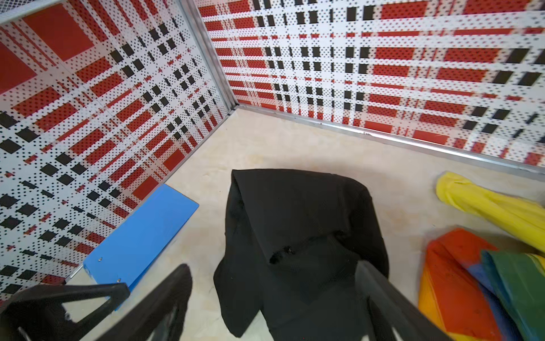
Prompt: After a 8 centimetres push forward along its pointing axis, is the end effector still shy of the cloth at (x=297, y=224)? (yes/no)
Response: yes

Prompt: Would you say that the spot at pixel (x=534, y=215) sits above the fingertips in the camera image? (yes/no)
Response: Yes.

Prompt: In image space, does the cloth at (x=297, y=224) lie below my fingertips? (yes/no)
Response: No.

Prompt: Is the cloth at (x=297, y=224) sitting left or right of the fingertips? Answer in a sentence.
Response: To reach the cloth at (x=297, y=224), the hand has to go right.

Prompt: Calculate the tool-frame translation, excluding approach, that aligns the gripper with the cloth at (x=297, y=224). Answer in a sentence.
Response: The sideways and vertical offset from the gripper's axis to the cloth at (x=297, y=224) is 2.7 centimetres to the right and 6.6 centimetres down.

